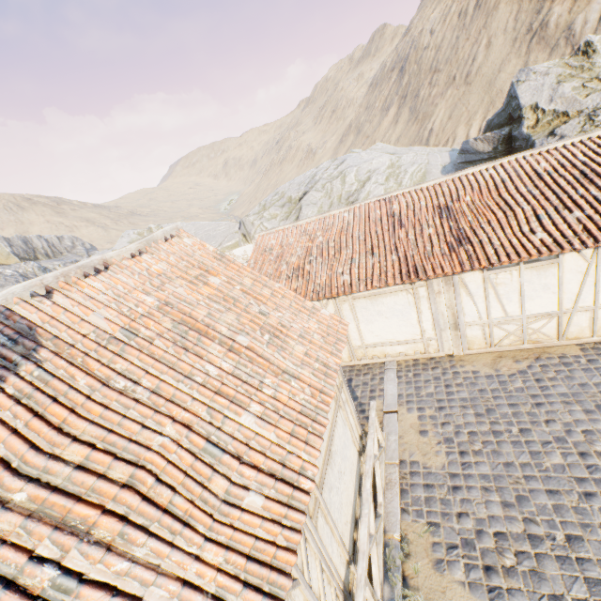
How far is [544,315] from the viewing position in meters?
7.70

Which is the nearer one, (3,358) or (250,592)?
(250,592)

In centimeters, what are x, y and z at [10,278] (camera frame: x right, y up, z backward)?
(-2958, 225, -3069)

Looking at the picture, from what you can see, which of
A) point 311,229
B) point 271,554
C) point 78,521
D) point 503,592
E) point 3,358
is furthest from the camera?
point 311,229

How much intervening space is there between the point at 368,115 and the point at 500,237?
203 ft

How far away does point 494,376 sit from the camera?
7.77 m

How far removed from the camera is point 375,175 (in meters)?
19.5

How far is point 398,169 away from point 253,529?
2244 cm

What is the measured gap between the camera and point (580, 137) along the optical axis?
8219 millimetres

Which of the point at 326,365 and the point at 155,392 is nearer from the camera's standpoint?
the point at 155,392

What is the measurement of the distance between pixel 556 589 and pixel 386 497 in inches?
101

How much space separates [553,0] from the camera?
29.7 metres

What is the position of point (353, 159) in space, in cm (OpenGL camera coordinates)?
(406, 1082, -2300)

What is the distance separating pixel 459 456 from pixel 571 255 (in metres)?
5.26

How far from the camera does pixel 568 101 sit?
1328 centimetres

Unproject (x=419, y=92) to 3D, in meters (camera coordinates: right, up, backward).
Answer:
(17.10, 29.94, -43.25)

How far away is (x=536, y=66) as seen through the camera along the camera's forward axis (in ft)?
51.5

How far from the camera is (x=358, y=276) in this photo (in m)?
8.15

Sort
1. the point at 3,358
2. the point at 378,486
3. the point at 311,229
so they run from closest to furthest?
1. the point at 3,358
2. the point at 378,486
3. the point at 311,229

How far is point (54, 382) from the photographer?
3.16 meters

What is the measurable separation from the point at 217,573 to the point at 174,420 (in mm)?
1467

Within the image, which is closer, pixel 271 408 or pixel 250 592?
pixel 250 592

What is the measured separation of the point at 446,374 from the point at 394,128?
48004 mm
